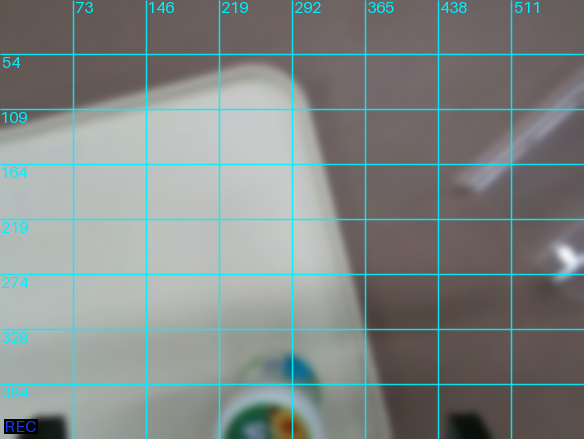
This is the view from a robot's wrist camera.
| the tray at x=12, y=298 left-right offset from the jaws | left: 17.6 centimetres |
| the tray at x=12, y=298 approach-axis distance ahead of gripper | 24.7 centimetres |
